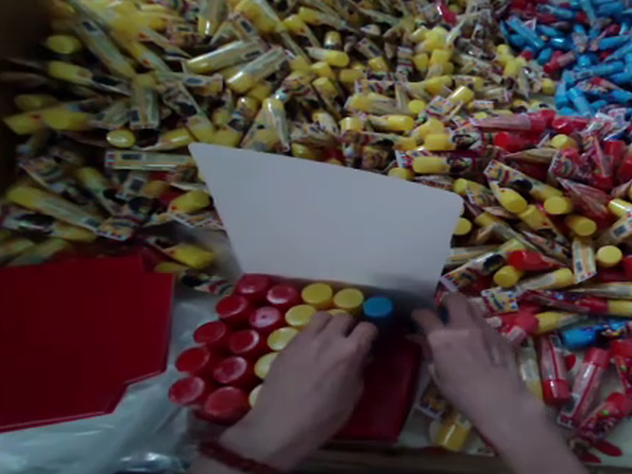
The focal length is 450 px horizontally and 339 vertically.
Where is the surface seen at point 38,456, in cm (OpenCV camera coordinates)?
(-20.5, 23.5, 46.0)

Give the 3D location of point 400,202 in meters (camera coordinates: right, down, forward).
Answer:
(0.055, -0.028, 0.287)

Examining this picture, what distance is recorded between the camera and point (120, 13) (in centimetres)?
73.8

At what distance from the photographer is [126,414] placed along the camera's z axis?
463 mm

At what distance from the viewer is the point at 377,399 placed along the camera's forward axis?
17.59 inches

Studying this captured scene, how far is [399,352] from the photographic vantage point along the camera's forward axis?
0.44 metres

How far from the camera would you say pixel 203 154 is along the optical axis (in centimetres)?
32.1

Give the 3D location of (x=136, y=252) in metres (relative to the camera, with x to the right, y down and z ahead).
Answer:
(-0.180, 0.023, 0.599)

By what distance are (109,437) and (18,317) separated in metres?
0.22

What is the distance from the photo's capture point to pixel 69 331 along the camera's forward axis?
1.878 feet

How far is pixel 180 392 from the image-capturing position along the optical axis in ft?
1.27

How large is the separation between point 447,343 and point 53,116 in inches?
22.19

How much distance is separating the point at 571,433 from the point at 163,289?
44.9cm

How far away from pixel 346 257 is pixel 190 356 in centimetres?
15.9

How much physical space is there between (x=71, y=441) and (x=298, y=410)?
0.839 feet

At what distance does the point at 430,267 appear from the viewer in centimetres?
35.6

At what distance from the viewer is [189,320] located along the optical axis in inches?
22.38
